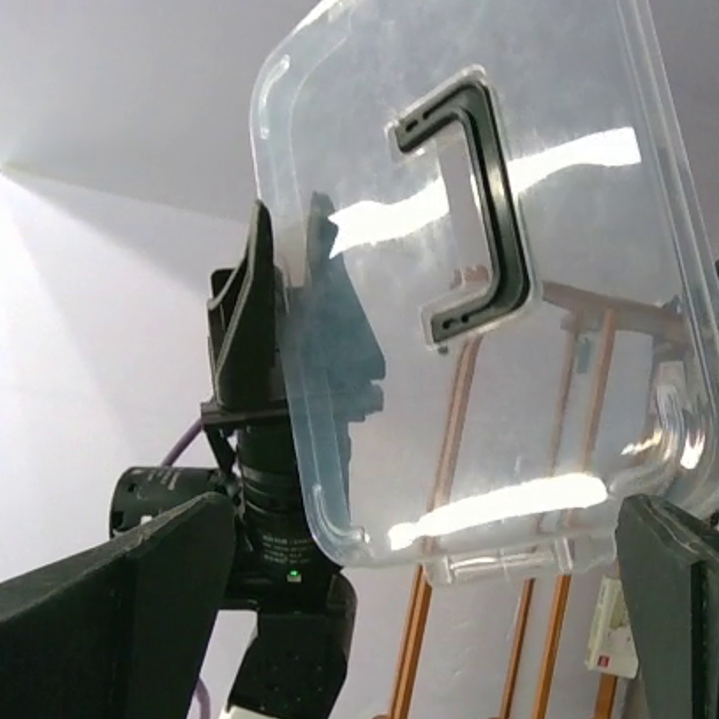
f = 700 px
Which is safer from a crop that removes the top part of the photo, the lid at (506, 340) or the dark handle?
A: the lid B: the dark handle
A
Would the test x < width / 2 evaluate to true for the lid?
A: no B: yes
A
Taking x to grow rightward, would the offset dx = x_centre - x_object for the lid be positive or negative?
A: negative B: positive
A
